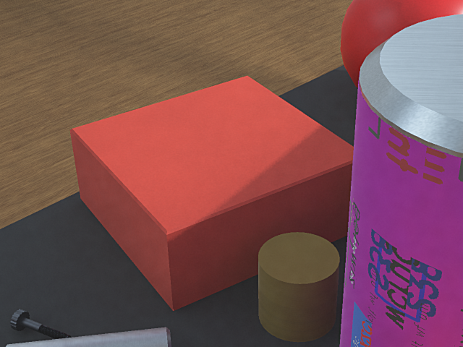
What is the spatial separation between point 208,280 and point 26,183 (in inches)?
61.61

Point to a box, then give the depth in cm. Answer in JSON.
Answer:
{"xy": [211, 183], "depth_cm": 28.4}

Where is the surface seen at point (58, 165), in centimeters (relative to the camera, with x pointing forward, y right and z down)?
(184.0, -40.5, -1.8)

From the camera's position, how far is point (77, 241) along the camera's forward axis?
0.316 meters

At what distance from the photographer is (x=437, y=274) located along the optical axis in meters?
0.159

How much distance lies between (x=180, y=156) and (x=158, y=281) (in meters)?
0.049

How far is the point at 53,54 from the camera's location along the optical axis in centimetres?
236.4

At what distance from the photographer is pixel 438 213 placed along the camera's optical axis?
152 millimetres

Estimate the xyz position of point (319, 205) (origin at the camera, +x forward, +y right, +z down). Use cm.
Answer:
(29.5, 3.3, 1.2)

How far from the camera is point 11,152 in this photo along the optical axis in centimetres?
189.7

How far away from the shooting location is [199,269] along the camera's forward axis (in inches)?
10.88

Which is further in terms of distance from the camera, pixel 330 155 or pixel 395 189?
pixel 330 155

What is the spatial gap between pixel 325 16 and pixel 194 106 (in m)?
2.299

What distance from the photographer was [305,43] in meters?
2.385

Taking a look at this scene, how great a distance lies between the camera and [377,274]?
0.568 feet

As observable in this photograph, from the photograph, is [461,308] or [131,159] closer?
[461,308]

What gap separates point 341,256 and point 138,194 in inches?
3.27
